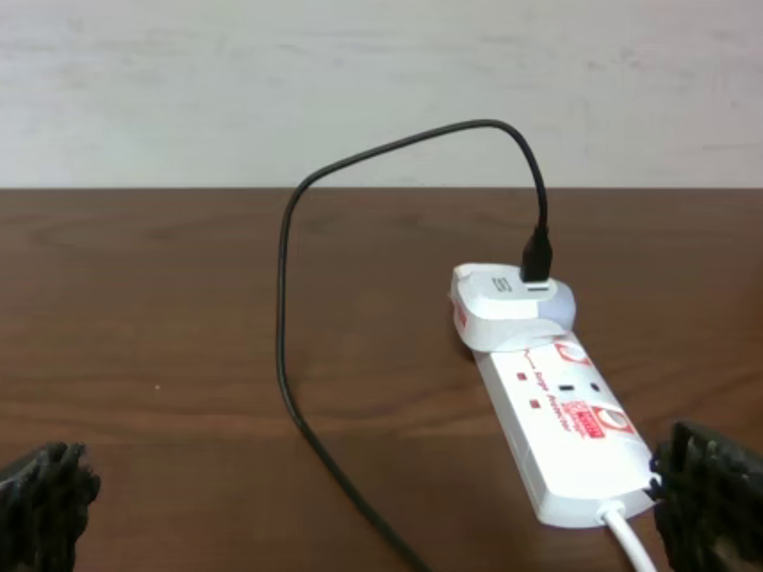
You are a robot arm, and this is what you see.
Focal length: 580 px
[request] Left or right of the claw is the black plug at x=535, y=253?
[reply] I'm going with right.
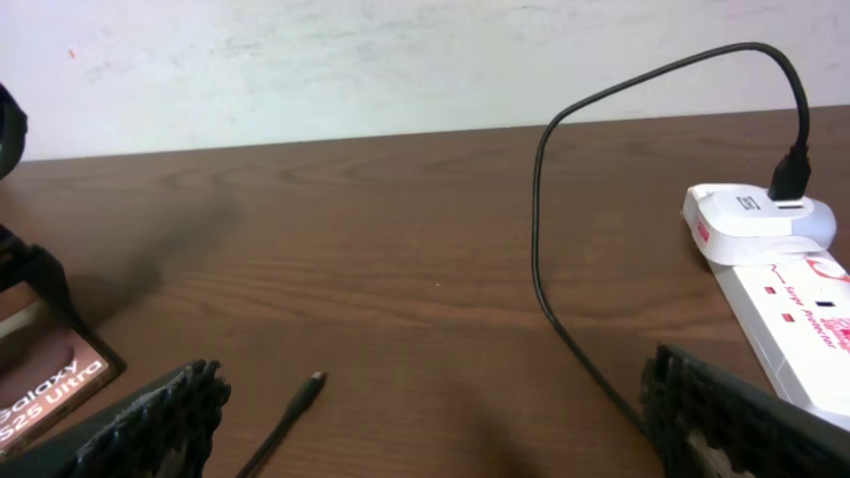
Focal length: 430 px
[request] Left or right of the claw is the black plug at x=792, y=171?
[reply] I'm going with right.
